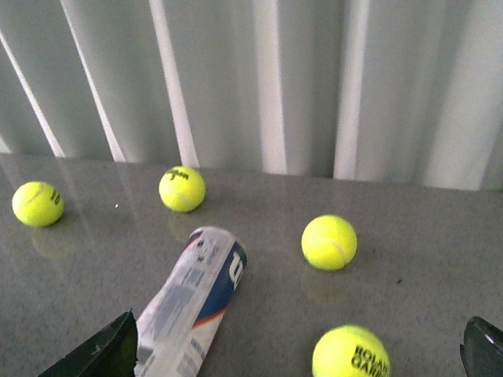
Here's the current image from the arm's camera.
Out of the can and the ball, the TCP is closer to the ball.
